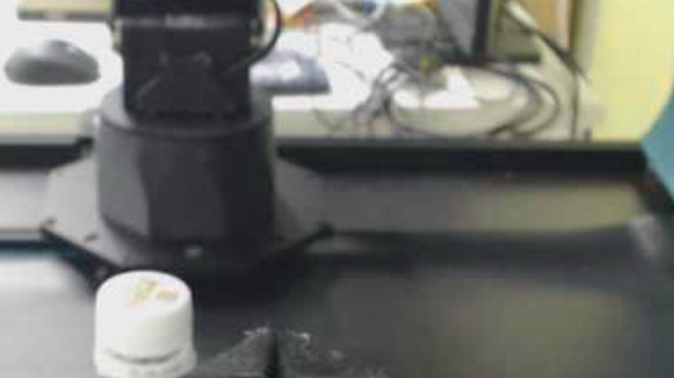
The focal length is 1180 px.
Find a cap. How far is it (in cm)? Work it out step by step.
Pixel: (141, 326)
Edge pixels: (94, 331), (192, 331)
Size in the image = 192 - 94 = 98 px
True size ~ 3.2 cm
Distance from the camera = focal length * true size / size in the image = 1180 * 3.2 / 98 = 38.5 cm
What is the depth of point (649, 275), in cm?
79.8
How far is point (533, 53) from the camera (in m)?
1.256
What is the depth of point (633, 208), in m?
0.893
